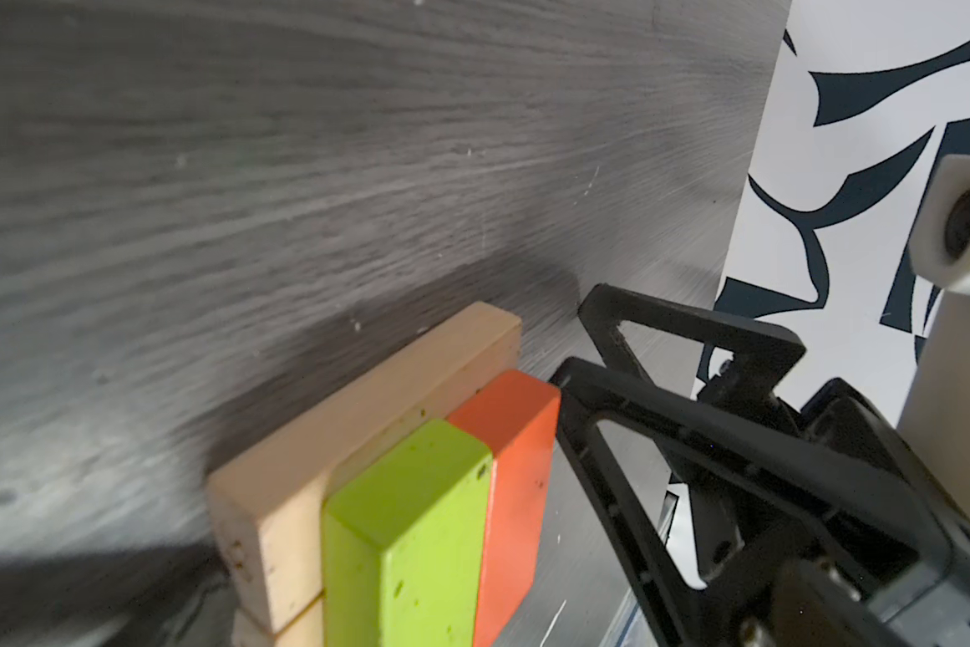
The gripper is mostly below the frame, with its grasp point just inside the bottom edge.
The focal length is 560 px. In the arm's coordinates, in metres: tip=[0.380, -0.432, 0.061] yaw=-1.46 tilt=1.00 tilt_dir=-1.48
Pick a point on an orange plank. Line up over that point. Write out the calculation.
Orange plank: at (512, 415)
Going straight down, the gripper lands at: (434, 563)
Offset right in the image ≈ 0.032 m
Offset up in the image ≈ 0.008 m
Image right, in the arm's axes = (cos(yaw), sin(yaw)) = (cos(-1.46), sin(-1.46)) = (0.111, -0.994)
Image up, in the arm's axes = (-sin(yaw), cos(yaw)) = (0.994, 0.111)
Move = offset right * image right + offset up * image up = 0.032 * (0.111, -0.994) + 0.008 * (0.994, 0.111) = (0.012, -0.031) m
New position = tip + move = (0.380, -0.432) + (0.012, -0.031) = (0.392, -0.463) m
Length of the move = sqrt(0.012^2 + (-0.031)^2) = 0.033 m
Lined up before moving (within 0.02 m)? 0.033 >= 0.02, so no
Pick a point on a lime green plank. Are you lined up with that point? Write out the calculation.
Lime green plank: at (406, 520)
Going straight down, the gripper lands at: (434, 563)
Offset right in the image ≈ -0.004 m
Offset up in the image ≈ 0.013 m
Image right, in the arm's axes = (cos(yaw), sin(yaw)) = (cos(-1.46), sin(-1.46)) = (0.111, -0.994)
Image up, in the arm's axes = (-sin(yaw), cos(yaw)) = (0.994, 0.111)
Move = offset right * image right + offset up * image up = -0.004 * (0.111, -0.994) + 0.013 * (0.994, 0.111) = (0.012, 0.005) m
New position = tip + move = (0.380, -0.432) + (0.012, 0.005) = (0.392, -0.427) m
Length of the move = sqrt(0.012^2 + 0.005^2) = 0.013 m
Lined up (within 0.02 m)? 0.013 < 0.02, so yes
